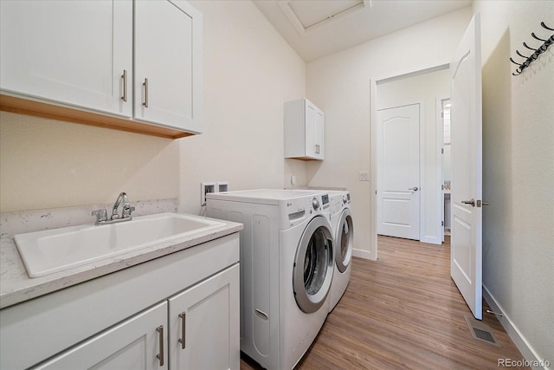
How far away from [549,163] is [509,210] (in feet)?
1.78

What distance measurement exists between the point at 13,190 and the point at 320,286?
160cm

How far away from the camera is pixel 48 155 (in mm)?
926

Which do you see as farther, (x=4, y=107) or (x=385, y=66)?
(x=385, y=66)

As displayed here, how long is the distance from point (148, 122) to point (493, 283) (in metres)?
2.69

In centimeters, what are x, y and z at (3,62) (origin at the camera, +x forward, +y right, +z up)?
(63, -82, 37)

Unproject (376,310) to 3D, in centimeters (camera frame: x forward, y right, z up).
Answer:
(167, 79, -100)

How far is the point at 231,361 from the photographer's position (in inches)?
39.6

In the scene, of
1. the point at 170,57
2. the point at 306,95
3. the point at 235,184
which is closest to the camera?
the point at 170,57

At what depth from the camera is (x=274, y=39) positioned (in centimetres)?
242

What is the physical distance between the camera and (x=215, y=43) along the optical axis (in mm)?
1685

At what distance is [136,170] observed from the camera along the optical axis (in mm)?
1213

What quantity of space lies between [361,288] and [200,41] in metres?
2.33

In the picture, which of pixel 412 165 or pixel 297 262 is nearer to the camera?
pixel 297 262

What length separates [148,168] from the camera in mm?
1266

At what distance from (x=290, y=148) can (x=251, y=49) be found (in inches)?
42.6

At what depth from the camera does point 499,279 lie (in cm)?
158

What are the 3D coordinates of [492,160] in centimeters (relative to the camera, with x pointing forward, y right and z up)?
(172, 177, 20)

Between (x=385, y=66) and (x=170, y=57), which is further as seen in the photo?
(x=385, y=66)

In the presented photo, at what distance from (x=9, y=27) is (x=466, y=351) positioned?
2.54 meters

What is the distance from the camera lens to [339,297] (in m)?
1.79

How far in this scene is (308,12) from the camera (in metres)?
2.15

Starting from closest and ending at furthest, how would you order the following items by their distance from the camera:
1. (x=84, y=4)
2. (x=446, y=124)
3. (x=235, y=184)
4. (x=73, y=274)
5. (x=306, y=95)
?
(x=73, y=274), (x=84, y=4), (x=235, y=184), (x=306, y=95), (x=446, y=124)
